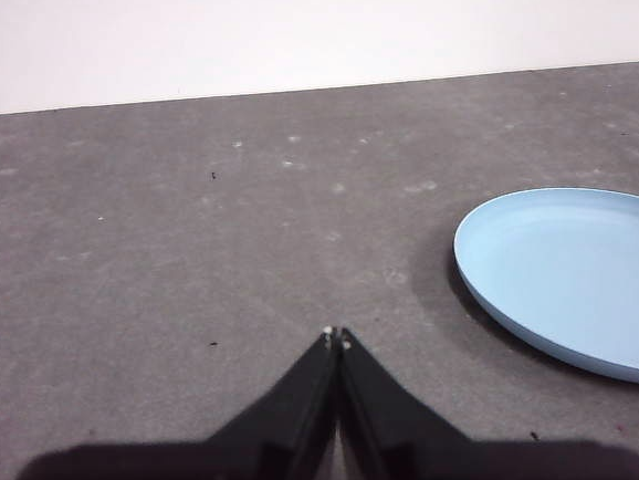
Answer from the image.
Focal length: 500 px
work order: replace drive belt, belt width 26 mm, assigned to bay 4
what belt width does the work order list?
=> the work order lists a belt width of 26 mm.
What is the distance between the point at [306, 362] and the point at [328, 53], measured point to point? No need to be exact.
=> Approx. 71 centimetres
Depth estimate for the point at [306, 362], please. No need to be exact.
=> Approx. 11 centimetres
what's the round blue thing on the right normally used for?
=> it's a plate, so it's normally used for serving or holding food.
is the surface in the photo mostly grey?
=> yes, the surface is mostly grey.
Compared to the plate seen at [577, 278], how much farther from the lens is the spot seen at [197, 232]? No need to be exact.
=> Approx. 8 centimetres
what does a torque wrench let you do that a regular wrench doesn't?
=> it lets you tighten a bolt to a specific torque so it isn't too loose or too tight.
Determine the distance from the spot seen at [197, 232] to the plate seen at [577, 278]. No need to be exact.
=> Approx. 29 centimetres
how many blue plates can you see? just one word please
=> one
